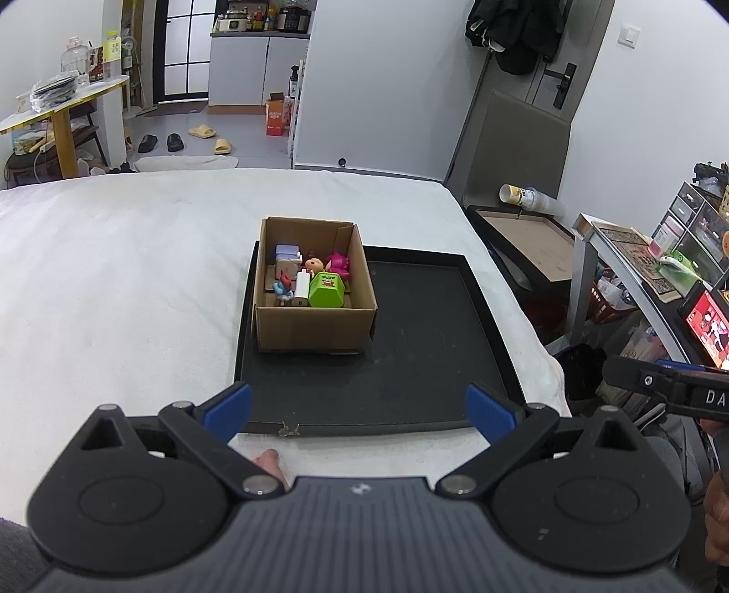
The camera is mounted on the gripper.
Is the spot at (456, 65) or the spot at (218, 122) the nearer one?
the spot at (456, 65)
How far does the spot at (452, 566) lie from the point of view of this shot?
around 4.0 cm
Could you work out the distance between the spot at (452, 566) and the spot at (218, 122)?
around 286.5 cm
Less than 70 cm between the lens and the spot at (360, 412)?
yes
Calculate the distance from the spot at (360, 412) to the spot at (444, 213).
around 60.4 cm
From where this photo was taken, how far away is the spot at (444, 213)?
around 84.7 cm
